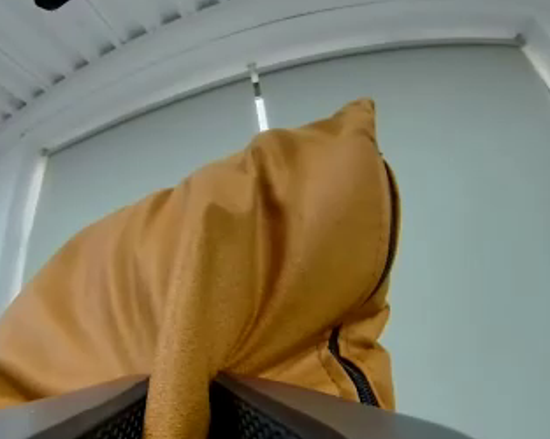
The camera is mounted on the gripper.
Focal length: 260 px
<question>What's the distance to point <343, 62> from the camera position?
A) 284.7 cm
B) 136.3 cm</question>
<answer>B</answer>
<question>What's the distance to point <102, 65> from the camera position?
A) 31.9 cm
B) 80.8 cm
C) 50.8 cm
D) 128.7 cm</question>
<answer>D</answer>
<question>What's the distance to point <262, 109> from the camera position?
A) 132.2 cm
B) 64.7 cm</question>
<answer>A</answer>
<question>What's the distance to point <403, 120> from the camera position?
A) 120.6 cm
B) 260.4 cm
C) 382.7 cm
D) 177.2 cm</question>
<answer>A</answer>
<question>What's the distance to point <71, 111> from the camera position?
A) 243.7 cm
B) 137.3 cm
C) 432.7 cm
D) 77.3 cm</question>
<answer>B</answer>
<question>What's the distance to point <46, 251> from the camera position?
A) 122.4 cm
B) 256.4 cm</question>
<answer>A</answer>
